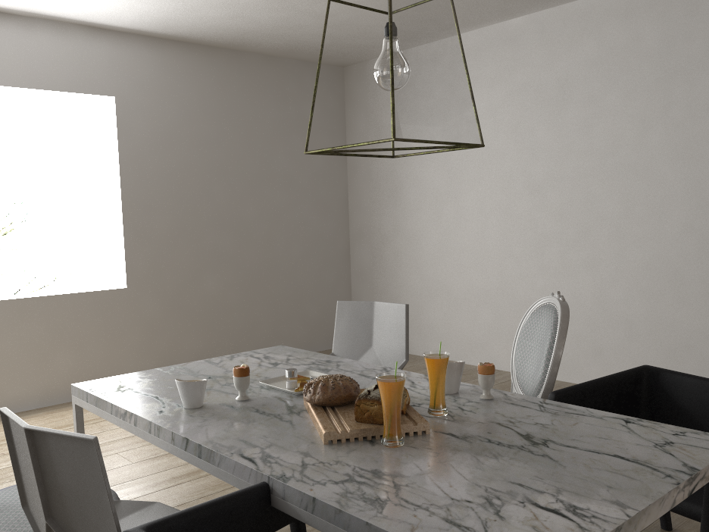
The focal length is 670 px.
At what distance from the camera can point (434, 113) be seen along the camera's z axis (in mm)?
1494

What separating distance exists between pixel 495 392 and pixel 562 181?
8.59 ft

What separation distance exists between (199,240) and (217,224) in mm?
185

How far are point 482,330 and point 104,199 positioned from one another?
286 cm

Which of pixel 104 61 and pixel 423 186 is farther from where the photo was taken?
pixel 423 186

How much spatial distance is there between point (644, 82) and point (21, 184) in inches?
154

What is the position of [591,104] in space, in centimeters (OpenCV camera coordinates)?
(144, -98, 408)

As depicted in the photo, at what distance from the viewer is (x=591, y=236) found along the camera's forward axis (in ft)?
13.6

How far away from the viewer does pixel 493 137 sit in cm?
463

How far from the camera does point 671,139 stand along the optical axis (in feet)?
12.3

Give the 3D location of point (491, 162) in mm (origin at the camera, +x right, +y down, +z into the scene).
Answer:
(950, -714, 4656)

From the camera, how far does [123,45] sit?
14.6 ft

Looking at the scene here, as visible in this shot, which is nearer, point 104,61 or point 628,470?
point 628,470

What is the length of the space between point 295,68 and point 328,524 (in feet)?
15.2

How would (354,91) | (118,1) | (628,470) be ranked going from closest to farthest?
1. (628,470)
2. (118,1)
3. (354,91)

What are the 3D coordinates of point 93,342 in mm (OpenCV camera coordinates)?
(-1699, 496, 4362)

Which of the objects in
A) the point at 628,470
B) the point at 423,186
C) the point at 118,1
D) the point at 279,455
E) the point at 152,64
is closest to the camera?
the point at 628,470

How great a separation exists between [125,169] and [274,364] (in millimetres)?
2556

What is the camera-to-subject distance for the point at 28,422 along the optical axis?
3831 mm

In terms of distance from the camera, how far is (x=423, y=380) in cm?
215

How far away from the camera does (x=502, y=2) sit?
410 cm

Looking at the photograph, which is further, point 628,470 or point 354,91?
point 354,91

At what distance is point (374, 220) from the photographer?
219 inches
